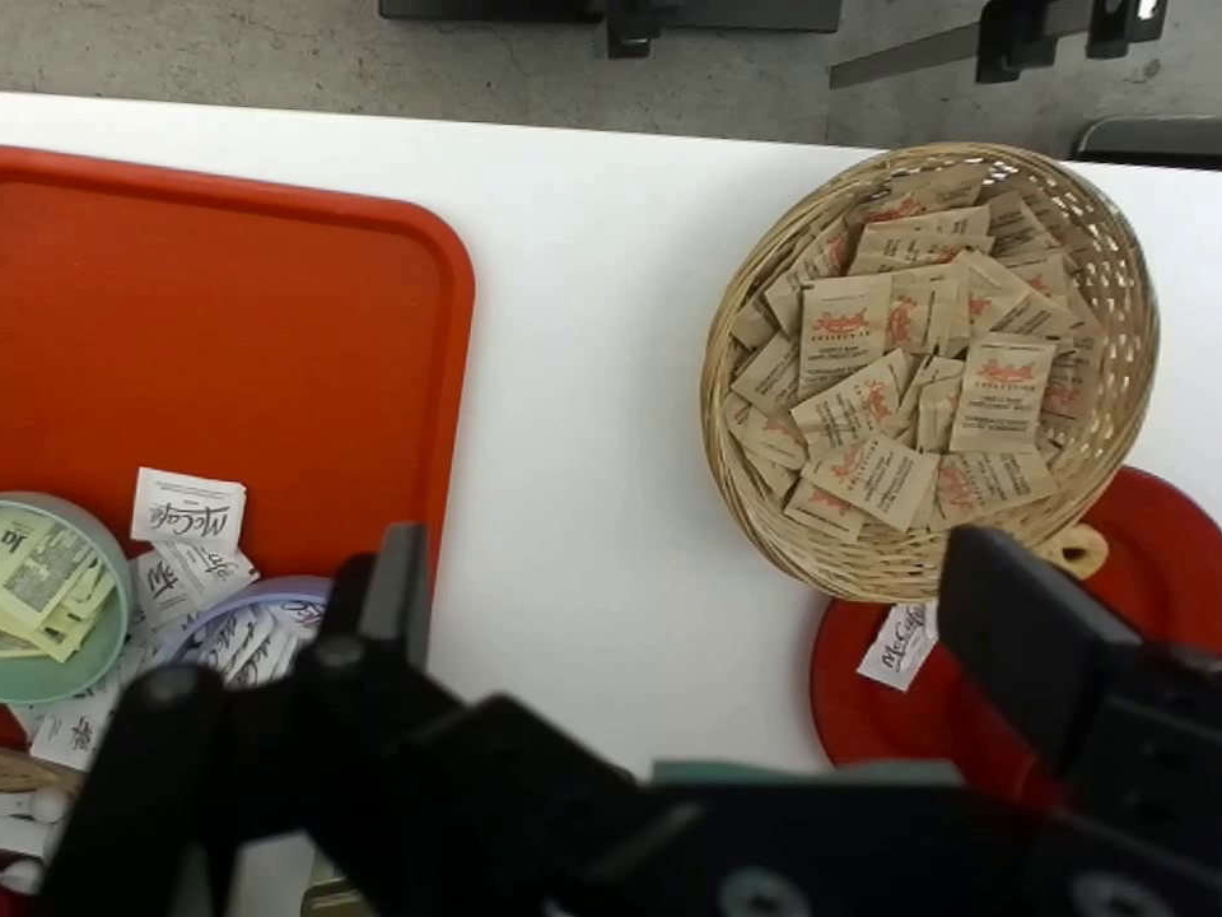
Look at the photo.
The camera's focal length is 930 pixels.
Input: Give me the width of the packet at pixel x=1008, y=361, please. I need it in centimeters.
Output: About 4.1 cm across.
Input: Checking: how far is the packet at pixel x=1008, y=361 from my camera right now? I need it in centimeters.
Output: 48.2 cm.
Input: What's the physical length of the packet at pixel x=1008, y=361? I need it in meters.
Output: Somewhere around 0.061 m.
